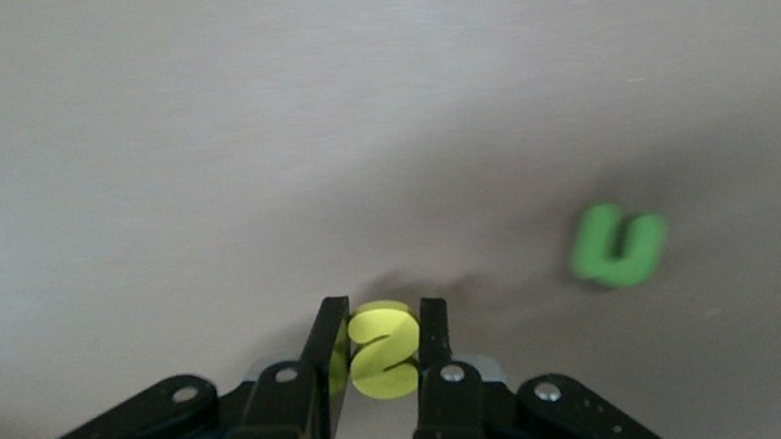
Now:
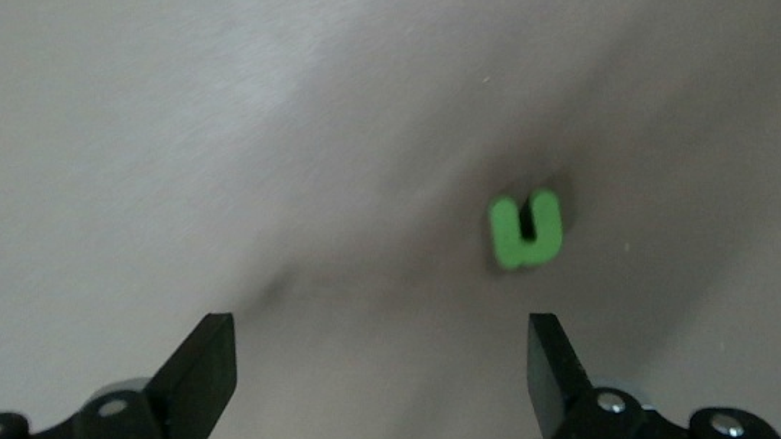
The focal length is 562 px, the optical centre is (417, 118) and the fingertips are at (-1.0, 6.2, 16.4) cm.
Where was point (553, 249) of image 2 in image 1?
[636, 276]
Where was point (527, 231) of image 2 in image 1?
[616, 248]
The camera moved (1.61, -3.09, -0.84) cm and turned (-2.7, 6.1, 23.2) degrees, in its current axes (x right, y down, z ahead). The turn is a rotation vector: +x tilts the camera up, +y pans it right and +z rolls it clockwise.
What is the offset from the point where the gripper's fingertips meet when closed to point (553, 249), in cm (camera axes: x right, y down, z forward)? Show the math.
In image 1: (636, 276)
Lens distortion: small
Corrected for the turn = (636, 276) rotated by (2.7, -6.1, -23.2) degrees = (606, 161)
Parallax in y = 161 - 249 = -88 px
Pixels from centre = 161 - 118 = 43 px
Depth = (focal length * move down - pixels from centre * move ahead) / parallax = (562 * (-3.09) - 43 * (-0.84)) / (-88) = (-1736.58 - (-36.12)) / (-88) = -1700.46 / (-88) = 19.3 cm
Right of the camera = (x - centre x) * depth / focal length = (553 - 417) * 19.3 / 562 = 4.7 cm
Down from the camera = (y - centre y) * depth / focal length = (249 - 118) * 19.3 / 562 = 4.5 cm
From the fingertips = (right, down, depth) - fingertips = (4.7, 4.5, 19.3) - (-1.0, 6.2, 16.4) = (5.7, -1.7, 2.9) cm
Is that point where the fingertips would close? no
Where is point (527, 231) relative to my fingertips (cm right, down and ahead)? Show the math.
In image 1: (616, 248)
Lens distortion: small
Corrected for the turn = (616, 248) rotated by (2.7, -6.1, -23.2) degrees = (579, 144)
Parallax in y = 144 - 231 = -87 px
Pixels from centre = 144 - 118 = 26 px
Depth = (focal length * move down - pixels from centre * move ahead) / parallax = (562 * (-3.09) - 26 * (-0.84)) / (-87) = (-1736.58 - (-21.84)) / (-87) = -1714.74 / (-87) = 19.7 cm
Right of the camera = (x - centre x) * depth / focal length = (527 - 417) * 19.7 / 562 = 3.9 cm
Down from the camera = (y - centre y) * depth / focal length = (231 - 118) * 19.7 / 562 = 4.0 cm
From the fingertips = (right, down, depth) - fingertips = (3.9, 4.0, 19.7) - (-1.0, 6.2, 16.4) = (4.9, -2.2, 3.3) cm
Is that point where the fingertips would close? no
